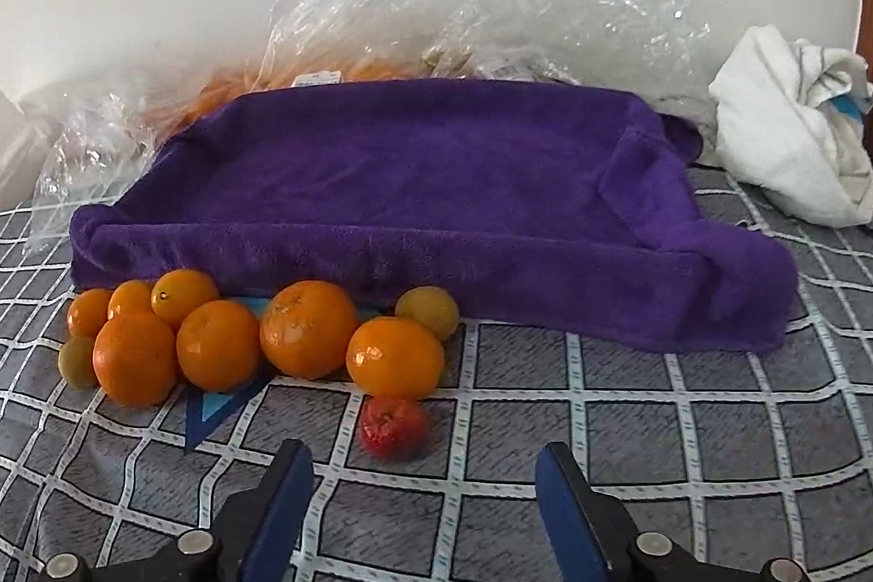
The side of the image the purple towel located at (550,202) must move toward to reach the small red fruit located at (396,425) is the left.
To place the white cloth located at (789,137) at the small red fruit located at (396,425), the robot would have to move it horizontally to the left in the image.
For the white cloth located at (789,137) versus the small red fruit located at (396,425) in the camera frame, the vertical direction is up.
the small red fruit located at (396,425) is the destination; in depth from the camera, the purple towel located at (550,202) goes closer
